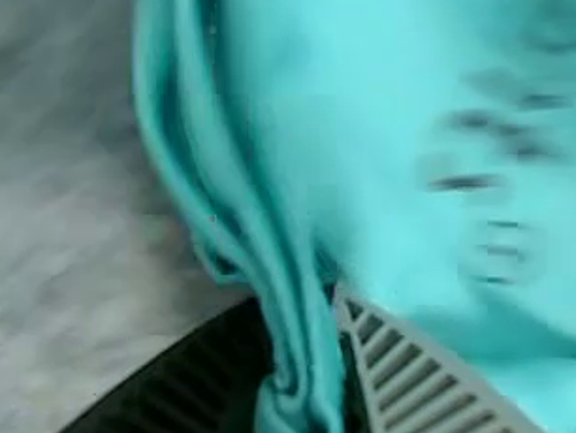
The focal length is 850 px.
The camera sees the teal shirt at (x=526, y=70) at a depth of one hundred twenty-six millimetres.
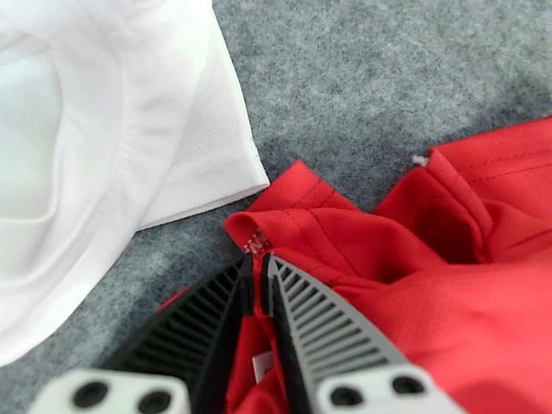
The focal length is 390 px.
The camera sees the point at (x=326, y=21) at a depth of one hundred forty-three millimetres.
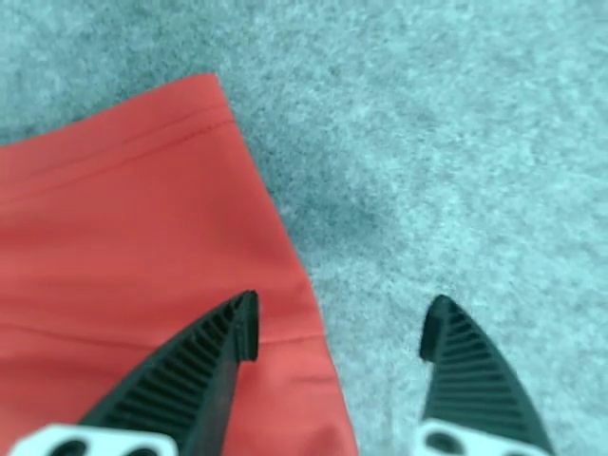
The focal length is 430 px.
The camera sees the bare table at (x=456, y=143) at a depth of one hundred fifty-two millimetres.
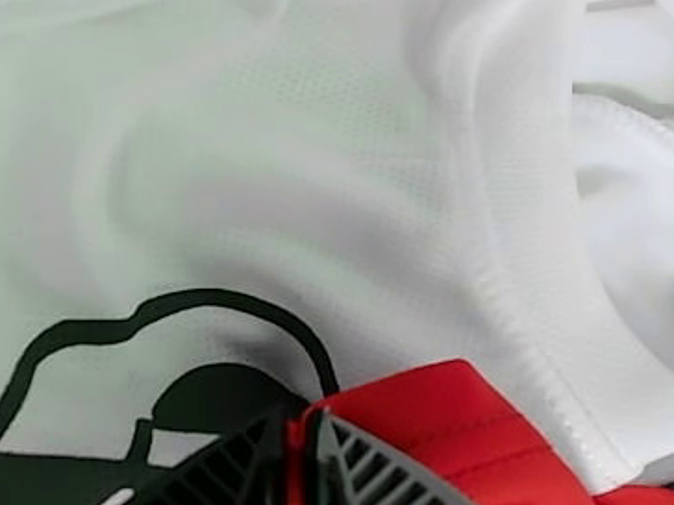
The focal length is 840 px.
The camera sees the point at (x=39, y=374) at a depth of one hundred thirty-six millimetres.
